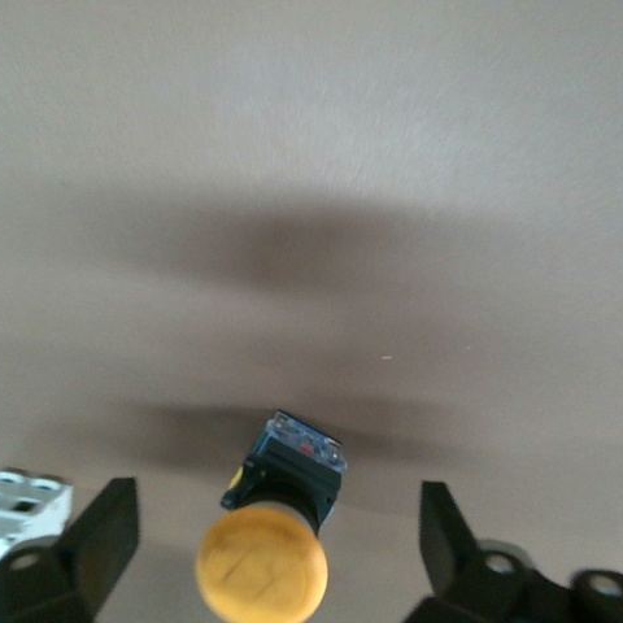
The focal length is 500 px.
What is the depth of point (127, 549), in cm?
14.2
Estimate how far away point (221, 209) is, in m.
0.199
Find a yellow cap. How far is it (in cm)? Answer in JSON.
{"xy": [260, 563], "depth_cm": 14.3}
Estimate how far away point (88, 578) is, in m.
0.117
